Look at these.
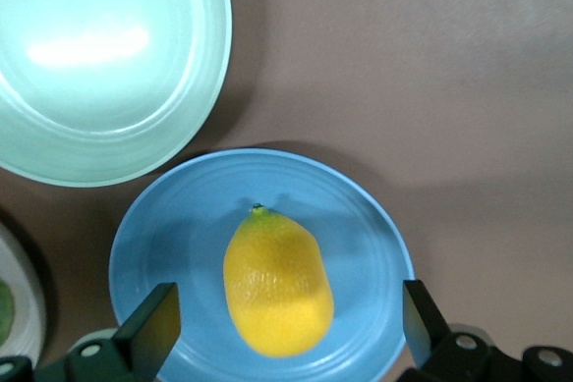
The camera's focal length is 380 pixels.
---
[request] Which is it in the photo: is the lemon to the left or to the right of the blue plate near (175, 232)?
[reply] right
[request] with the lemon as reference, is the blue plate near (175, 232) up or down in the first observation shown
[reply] up
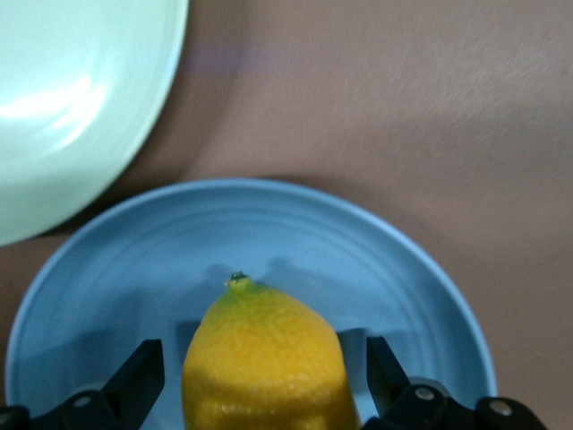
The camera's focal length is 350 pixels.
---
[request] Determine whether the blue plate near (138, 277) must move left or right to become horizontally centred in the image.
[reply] right
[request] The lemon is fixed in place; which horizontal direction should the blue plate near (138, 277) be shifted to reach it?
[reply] right
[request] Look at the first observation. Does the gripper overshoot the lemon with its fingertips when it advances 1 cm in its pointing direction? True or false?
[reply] False.
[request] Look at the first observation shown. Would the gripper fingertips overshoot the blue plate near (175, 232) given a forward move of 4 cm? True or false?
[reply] False.
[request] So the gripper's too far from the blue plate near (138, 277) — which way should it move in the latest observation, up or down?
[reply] up
